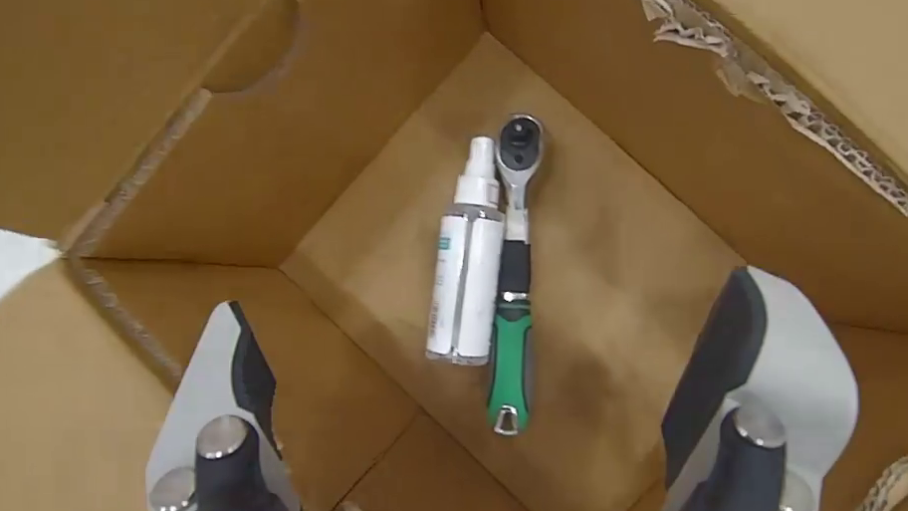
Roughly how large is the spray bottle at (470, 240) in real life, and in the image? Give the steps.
Physical size ≈ 13.8 cm
Edges: (456, 362), (483, 137)
Apparent size = √((483 − 456)² + (362 − 137)²) = 227 px
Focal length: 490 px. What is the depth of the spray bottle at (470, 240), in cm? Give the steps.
Depth = focal length × physical size ÷ apparent size = 490 × 13.8 ÷ 227 = 29.8 cm
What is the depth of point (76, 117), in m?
0.159
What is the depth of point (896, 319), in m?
0.218
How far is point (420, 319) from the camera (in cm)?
32.7
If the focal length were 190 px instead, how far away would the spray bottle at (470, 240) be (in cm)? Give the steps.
Depth = focal length × physical size ÷ apparent size = 190 × 13.8 ÷ 227 = 11.6 cm
